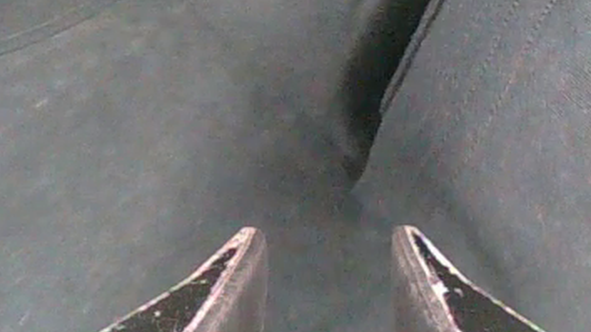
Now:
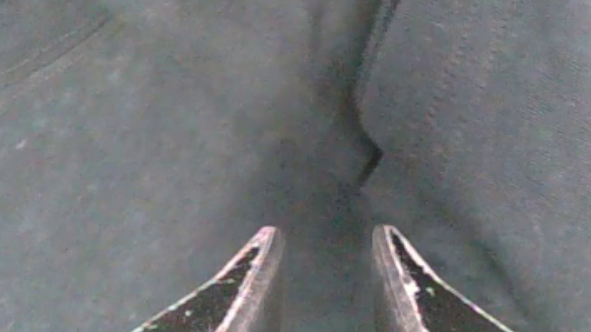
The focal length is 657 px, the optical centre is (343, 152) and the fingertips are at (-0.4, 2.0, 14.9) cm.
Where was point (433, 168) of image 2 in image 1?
[458, 156]
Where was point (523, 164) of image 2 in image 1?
[535, 161]
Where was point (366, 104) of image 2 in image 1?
[405, 88]
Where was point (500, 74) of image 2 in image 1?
[527, 75]
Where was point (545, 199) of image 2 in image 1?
[548, 195]
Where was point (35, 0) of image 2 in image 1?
out of view
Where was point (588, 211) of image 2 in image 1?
[583, 210]
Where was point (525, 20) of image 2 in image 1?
[553, 30]
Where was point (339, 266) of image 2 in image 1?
[339, 245]
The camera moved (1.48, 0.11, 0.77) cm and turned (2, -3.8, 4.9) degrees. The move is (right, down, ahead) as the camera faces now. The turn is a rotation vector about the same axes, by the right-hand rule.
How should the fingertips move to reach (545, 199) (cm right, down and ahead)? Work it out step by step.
Same point in image 1: (548, 195)
Lens distortion: small
Without the rotation = (548, 195) rotated by (-2, 3.8, -4.9) degrees = (601, 199)
Disparity in x = 601 − 545 = 56 px
Pixels from centre = 601 − 343 = 258 px
Depth = (focal length × move right − pixels from centre × move ahead) ÷ disparity = (657 × 1.48 − 258 × 0.77) ÷ 56 = (972.36 − 198.66) ÷ 56 = 773.7 ÷ 56 = 13.8 cm
Right of the camera = (x − centre x) × depth ÷ focal length = (545 − 343) × 13.8 ÷ 657 = 4.2 cm
Down from the camera = (y − centre y) × depth ÷ focal length = (199 − 152) × 13.8 ÷ 657 = 1.0 cm
From the fingertips = (right, down, depth) − fingertips = (4.2, 1.0, 13.8) − (-0.4, 2.0, 14.9) = (4.6, -1.0, -1.1) cm
Between the fingers? maybe
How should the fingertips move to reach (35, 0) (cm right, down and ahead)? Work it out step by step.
Same point in image 1: out of view, so can't triangulate
Depth ≈ 17.0 cm
Right of the camera = (x − centre x) × depth ÷ focal length = (35 − 343) × 17.0 ÷ 657 = -8.0 cm
Down from the camera = (y − centre y) × depth ÷ focal length = (0 − 152) × 17.0 ÷ 657 = -3.9 cm
From the fingertips = (right, down, depth) − fingertips = (-8.0, -3.9, 17.0) − (-0.4, 2.0, 14.9) = (-7.6, -5.9, 2.1) cm
Between the fingers? no
